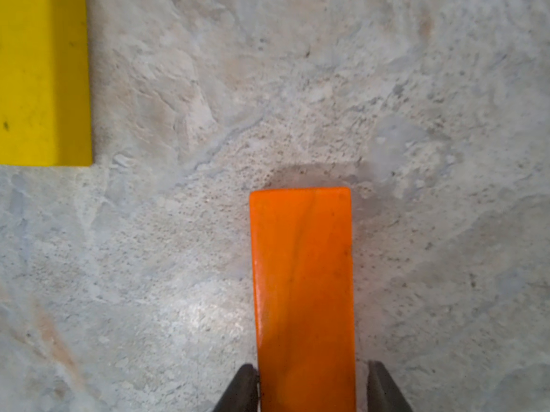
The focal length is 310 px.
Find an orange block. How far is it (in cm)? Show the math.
Position in the image: (310, 352)
Edge pixels: (256, 326), (353, 323)
Span in pixels = √((353 - 256)² + (326 - 323)²) = 97 px
Actual span ≈ 2.8 cm
Distance = focal length · actual span / span in pixels = 310 · 2.8 / 97 = 8.9 cm
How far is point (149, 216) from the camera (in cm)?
10.8
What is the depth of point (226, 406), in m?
0.076
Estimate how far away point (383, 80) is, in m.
0.097
